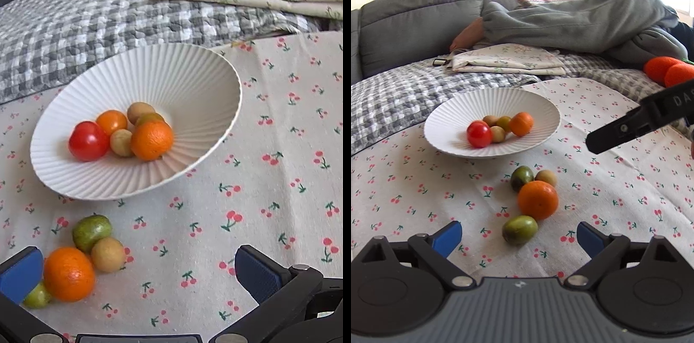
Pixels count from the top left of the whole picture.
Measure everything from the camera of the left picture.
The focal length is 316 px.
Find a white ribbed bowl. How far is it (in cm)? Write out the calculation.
Location: (182, 80)
Edge pixels: (34, 172), (235, 71)
Size in the image = √((235 − 34)² + (172 − 71)²) = 225 px
Actual size ≈ 21.1 cm
Depth = focal length × actual size ÷ size in the image = 316 × 21.1 ÷ 225 = 29.6 cm
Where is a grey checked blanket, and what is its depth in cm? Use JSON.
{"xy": [75, 21], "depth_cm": 45.4}
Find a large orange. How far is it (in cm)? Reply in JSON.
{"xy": [69, 280], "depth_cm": 21.5}
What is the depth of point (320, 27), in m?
0.33
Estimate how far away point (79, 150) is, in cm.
28.9
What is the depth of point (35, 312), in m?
0.24
